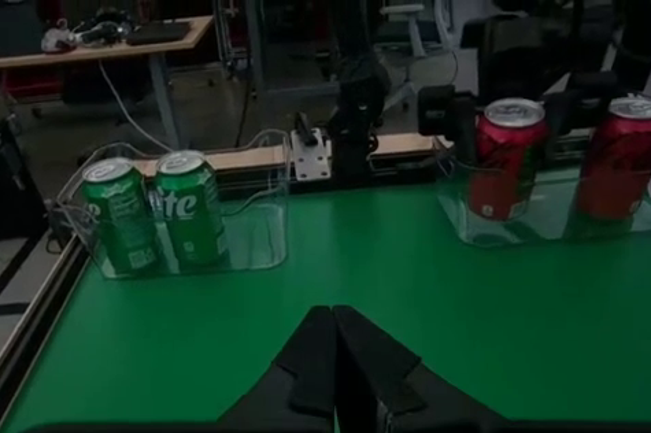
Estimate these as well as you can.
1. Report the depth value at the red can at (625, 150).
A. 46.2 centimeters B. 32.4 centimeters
A
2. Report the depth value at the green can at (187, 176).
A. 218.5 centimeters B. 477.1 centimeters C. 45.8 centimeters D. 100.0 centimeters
C
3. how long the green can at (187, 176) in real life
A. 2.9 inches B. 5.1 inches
B
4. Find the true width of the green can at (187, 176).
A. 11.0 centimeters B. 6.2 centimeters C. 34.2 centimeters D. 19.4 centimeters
B
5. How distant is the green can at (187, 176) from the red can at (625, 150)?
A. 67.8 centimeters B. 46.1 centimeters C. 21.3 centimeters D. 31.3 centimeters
B
